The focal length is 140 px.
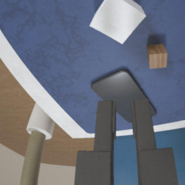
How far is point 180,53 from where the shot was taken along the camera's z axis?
184mm

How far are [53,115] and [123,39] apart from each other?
0.950ft

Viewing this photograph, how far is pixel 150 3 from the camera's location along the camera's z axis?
5.52 inches

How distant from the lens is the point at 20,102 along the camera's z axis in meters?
1.812

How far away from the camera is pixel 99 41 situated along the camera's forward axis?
0.195 metres

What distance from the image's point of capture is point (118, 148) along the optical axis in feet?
2.379

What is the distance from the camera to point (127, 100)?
27.5 cm

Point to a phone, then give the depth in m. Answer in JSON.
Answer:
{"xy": [120, 92], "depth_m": 0.258}

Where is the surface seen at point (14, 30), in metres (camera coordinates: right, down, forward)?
(-0.129, -0.096, 0.192)

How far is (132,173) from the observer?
61.0cm

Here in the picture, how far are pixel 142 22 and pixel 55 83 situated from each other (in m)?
0.192

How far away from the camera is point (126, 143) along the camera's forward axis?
73.0 centimetres

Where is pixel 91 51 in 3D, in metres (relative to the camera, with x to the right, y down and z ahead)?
(-0.003, -0.061, 0.210)

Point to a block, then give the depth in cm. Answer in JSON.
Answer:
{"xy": [118, 18], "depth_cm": 12.7}

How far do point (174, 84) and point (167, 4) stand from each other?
0.155 meters
